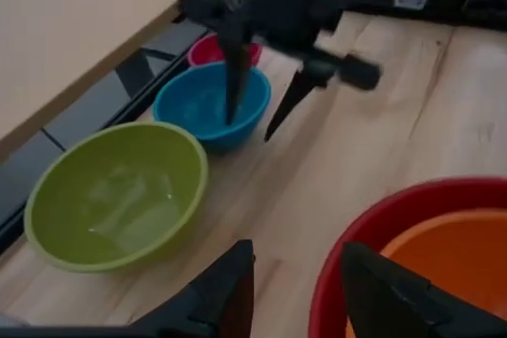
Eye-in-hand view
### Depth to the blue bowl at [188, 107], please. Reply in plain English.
The blue bowl at [188, 107] sits about 47.8 cm away.

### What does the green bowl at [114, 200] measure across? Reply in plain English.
Approximately 17.9 cm.

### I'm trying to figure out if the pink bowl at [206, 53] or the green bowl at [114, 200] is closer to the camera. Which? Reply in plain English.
the green bowl

